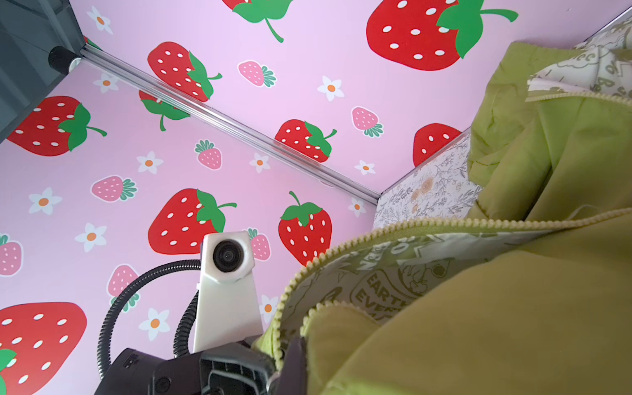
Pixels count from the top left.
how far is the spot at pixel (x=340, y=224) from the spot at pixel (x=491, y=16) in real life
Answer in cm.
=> approx. 58 cm
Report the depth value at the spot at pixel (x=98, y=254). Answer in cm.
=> approx. 63 cm
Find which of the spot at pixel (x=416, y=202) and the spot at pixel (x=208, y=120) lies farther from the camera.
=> the spot at pixel (x=208, y=120)
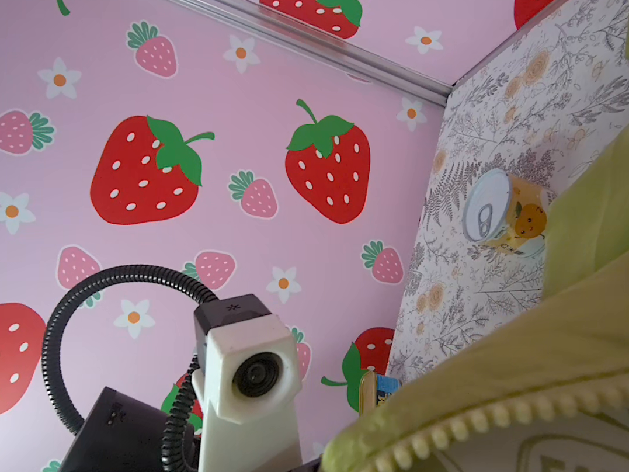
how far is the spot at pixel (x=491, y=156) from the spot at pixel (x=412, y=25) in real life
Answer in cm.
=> approx. 26 cm
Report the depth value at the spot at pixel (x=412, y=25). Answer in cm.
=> approx. 66 cm
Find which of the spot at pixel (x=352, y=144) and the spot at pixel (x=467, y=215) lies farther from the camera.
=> the spot at pixel (x=352, y=144)
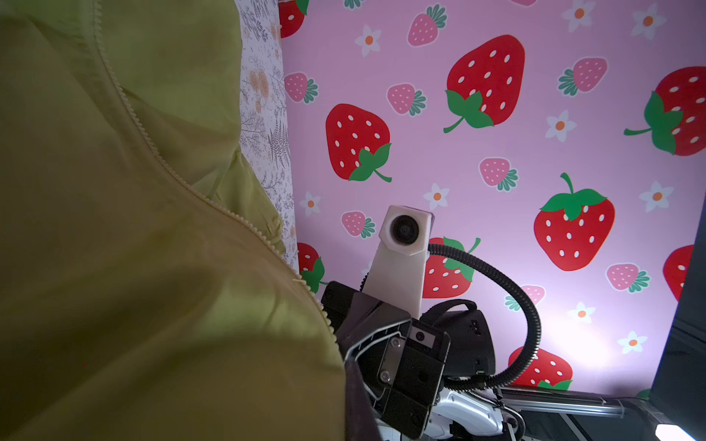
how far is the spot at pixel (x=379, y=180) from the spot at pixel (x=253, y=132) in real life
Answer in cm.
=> approx. 34 cm
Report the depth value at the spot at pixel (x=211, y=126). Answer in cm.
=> approx. 22 cm
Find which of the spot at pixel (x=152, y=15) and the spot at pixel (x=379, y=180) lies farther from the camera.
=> the spot at pixel (x=379, y=180)
